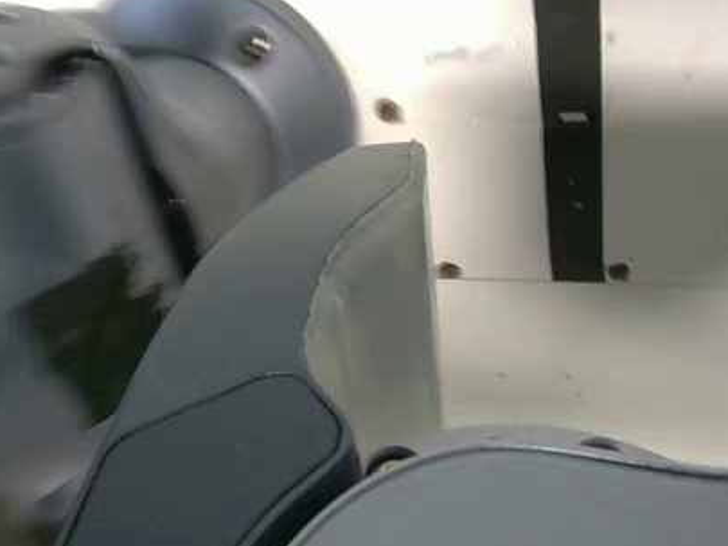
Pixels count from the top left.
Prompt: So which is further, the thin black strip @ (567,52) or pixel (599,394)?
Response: pixel (599,394)

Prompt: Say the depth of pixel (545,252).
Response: 0.259 m

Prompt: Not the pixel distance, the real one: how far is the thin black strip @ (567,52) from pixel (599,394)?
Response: 0.151 m

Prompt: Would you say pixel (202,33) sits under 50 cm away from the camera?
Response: yes

